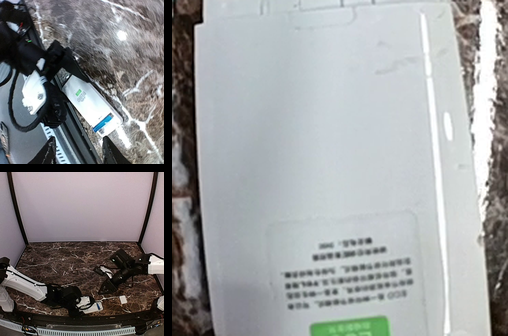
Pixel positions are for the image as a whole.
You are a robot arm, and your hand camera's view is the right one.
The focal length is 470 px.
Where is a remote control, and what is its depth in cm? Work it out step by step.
Location: (328, 186)
Endpoints: (199, 171), (471, 152)
Size in pixels = √((471 − 199)² + (171 − 152)²) = 273 px
Real size ≈ 5.3 cm
Depth = focal length × real size / size in pixels = 470 × 5.3 / 273 = 9.1 cm
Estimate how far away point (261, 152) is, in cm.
8.8
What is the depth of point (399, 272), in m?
0.084
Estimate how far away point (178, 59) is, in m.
0.109
